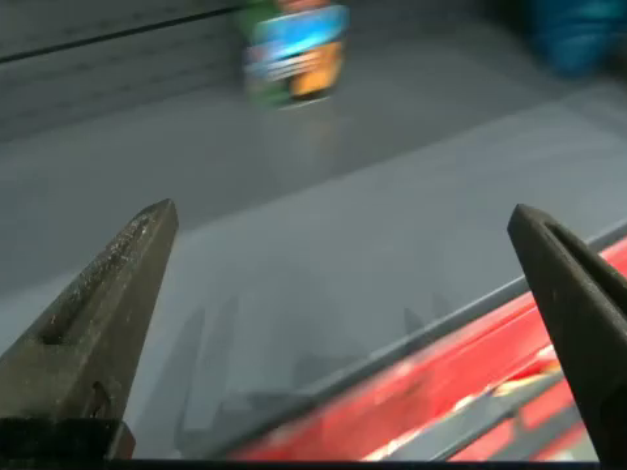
Q1. Which object lies further away from the lens, the shelved chip can at pixel 294,52 or the spot at pixel 18,243?
A1. The shelved chip can at pixel 294,52.

Q2. What distance is the spot at pixel 601,67 from the camera at?
A2. 16.1 inches.

Q3. How far away from the viewer does the spot at pixel 39,401 sit?
A3. 2.6 inches.

Q4. Any idea how far the spot at pixel 39,401 is from the shelved chip can at pixel 294,52?
A4. 12.6 inches.

Q5. What's the 3D distance the spot at pixel 384,110 to the spot at pixel 601,67?
A5. 8.9 inches.

Q6. What's the range from the camera to the spot at pixel 546,162?
A6. 12.7 inches.

Q7. In terms of distance from the camera, does the spot at pixel 384,110 exceed the spot at pixel 76,376?
A7. Yes.

